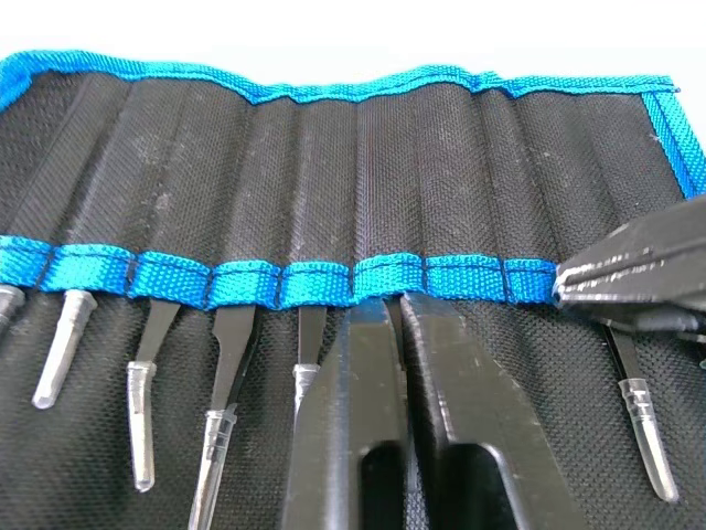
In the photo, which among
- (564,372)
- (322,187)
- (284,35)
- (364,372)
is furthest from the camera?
(284,35)

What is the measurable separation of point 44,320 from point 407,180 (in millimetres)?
94

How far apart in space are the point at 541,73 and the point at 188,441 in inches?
6.25

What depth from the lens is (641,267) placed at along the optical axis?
9.1 cm

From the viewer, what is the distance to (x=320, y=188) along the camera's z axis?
0.400ft

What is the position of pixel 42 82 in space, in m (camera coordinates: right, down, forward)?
(-0.099, -0.058, 0.135)

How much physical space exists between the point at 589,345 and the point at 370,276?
0.177 feet

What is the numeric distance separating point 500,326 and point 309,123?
0.085m

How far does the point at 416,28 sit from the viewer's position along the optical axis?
17.2cm

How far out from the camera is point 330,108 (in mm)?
141

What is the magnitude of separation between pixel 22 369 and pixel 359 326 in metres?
0.072

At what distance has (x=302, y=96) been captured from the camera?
145 millimetres

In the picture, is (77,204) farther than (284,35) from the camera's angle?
No

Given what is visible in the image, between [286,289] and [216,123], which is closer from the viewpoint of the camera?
[286,289]

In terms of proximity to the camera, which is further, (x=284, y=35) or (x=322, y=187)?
(x=284, y=35)

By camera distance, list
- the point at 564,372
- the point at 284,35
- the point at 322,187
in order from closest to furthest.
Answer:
the point at 564,372 → the point at 322,187 → the point at 284,35

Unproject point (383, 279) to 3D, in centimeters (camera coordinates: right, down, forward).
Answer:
(0.7, 0.4, 10.3)

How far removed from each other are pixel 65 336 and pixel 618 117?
16.8cm

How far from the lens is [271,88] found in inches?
5.80

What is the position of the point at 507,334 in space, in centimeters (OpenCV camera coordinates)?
(3.5, 1.6, 10.0)

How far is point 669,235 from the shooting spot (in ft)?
0.298

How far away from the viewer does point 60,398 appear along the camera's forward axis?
0.087m

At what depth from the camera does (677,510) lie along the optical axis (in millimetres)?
85
